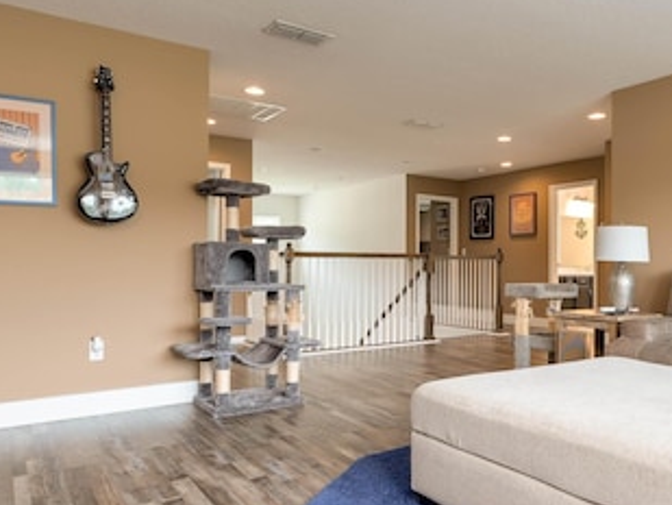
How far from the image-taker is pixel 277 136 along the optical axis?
6.86 m

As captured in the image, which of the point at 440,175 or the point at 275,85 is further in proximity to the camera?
the point at 440,175

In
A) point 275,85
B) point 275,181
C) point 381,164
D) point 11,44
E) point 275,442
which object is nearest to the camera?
point 275,442

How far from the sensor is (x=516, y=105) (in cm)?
515

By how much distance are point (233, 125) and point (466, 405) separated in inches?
205

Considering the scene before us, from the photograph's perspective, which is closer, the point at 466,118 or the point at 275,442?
the point at 275,442

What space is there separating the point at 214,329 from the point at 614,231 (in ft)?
9.04

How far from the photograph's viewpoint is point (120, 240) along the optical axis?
3935 mm

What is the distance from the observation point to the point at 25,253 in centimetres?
368

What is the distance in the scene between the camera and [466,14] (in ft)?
10.8

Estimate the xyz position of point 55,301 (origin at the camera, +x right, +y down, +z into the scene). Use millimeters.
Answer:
(-1653, 304, 3759)

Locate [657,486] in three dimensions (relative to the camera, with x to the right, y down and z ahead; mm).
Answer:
(765, 555, 1219)

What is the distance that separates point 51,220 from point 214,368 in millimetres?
1322

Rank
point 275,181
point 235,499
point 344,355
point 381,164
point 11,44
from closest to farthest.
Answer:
point 235,499, point 11,44, point 344,355, point 381,164, point 275,181

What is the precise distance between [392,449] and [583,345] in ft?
6.68

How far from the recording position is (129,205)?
384 centimetres

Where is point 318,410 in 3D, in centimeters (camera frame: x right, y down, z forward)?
(-8, 103, 373)

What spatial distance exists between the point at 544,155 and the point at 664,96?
3.37 meters

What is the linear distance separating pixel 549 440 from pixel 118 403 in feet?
10.2

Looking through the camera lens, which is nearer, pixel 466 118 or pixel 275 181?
pixel 466 118

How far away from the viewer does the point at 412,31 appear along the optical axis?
360 cm

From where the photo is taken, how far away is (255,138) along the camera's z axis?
7.11 meters

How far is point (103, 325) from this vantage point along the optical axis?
153 inches
